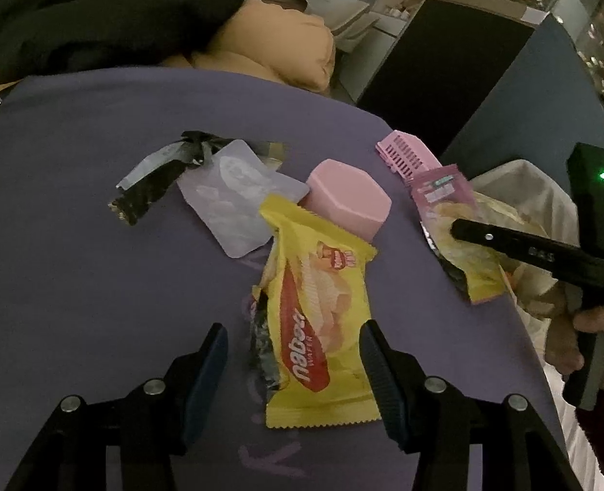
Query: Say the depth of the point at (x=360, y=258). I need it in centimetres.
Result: 17.0 centimetres.
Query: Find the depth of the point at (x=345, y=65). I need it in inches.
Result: 104.3 inches.
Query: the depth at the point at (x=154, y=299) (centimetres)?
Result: 12.8 centimetres.
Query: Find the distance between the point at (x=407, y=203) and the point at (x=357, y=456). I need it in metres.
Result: 0.240 metres.
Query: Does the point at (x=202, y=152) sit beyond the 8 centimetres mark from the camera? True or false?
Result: True.
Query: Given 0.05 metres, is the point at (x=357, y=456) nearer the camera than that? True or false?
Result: False.
